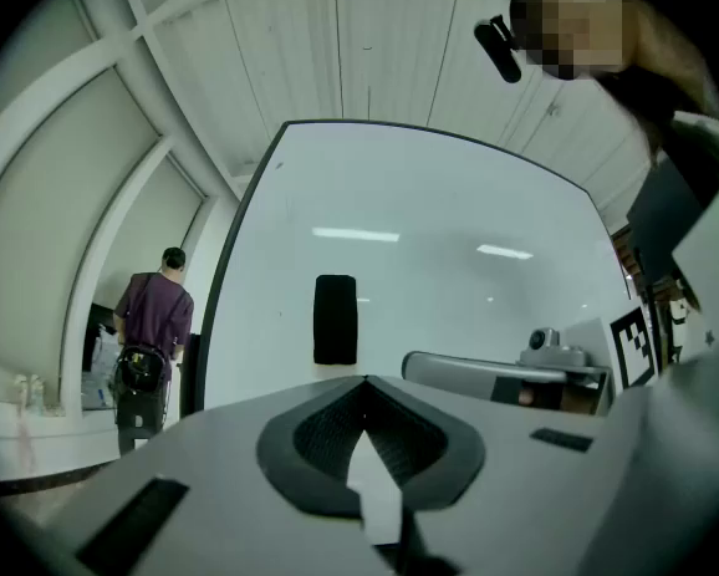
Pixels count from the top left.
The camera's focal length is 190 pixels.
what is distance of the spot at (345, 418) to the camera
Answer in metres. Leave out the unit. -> 0.082
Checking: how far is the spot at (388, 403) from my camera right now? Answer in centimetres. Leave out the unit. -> 7.9
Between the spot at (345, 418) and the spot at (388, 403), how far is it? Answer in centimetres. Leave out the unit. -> 2.3
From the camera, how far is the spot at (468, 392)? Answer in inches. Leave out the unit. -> 3.1
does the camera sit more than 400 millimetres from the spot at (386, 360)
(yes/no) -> no
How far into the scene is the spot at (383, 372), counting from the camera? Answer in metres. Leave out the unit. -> 0.239
